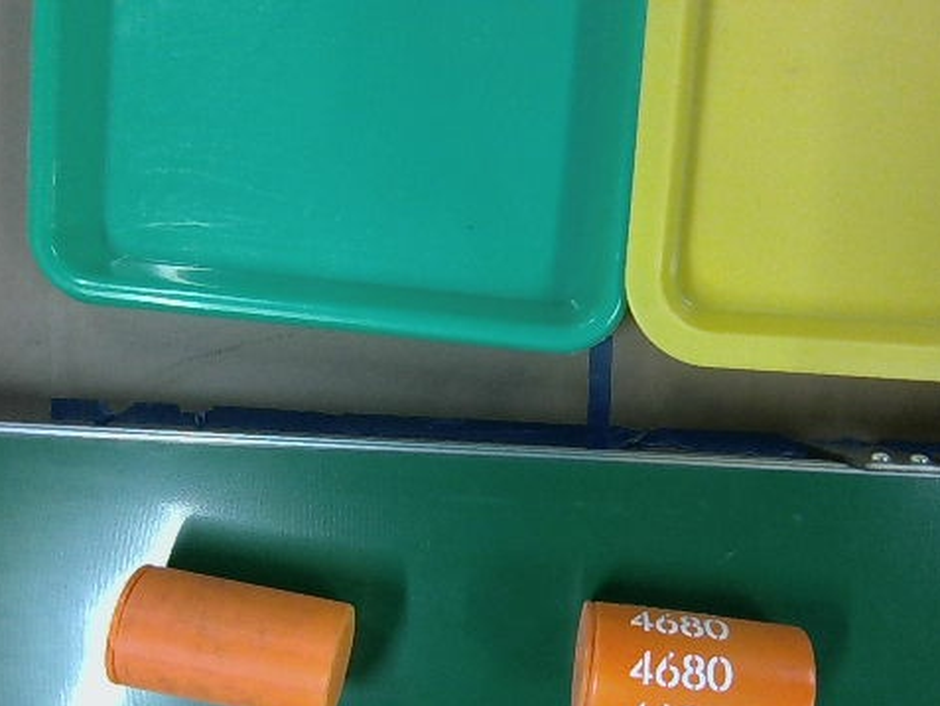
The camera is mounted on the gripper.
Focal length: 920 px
Based on the photo, the length of the orange cylinder at pixel <192, 635> is estimated at 8.3 cm.
The width across the orange cylinder at pixel <192, 635> works out to 4.3 cm.
